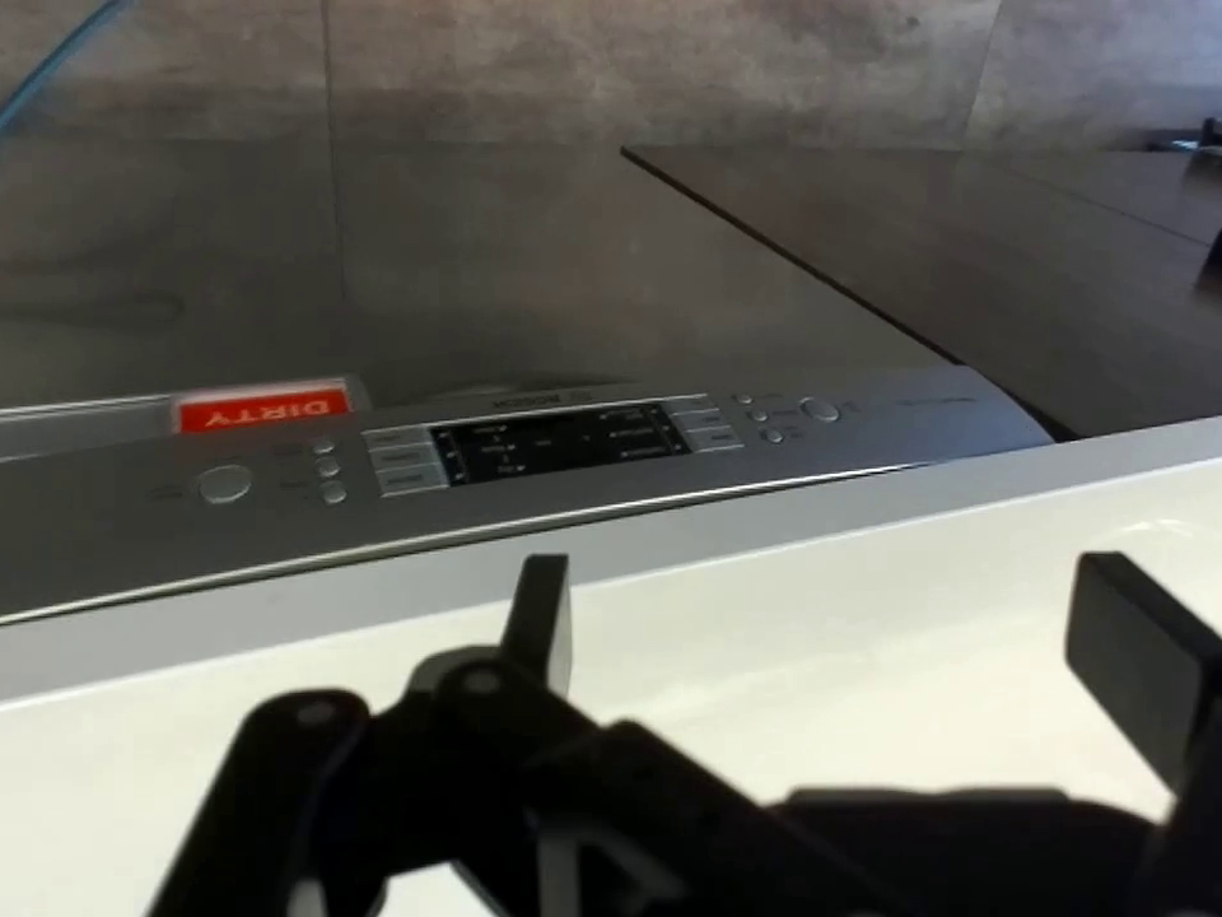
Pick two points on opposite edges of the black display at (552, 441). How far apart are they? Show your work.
Actual size ≈ 11.7 cm
Edges: (440, 457), (672, 425)
Size in the image = √((672 − 440)² + (457 − 425)²) = 234 px
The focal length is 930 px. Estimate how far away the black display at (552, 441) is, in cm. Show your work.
Depth = focal length × actual size ÷ size in the image = 930 × 11.7 ÷ 234 = 46.5 cm
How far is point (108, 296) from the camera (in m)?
0.57
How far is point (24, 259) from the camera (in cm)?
61.5
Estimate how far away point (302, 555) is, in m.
0.36
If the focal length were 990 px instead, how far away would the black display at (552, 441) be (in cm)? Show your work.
Depth = focal length × actual size ÷ size in the image = 990 × 11.7 ÷ 234 = 49.5 cm
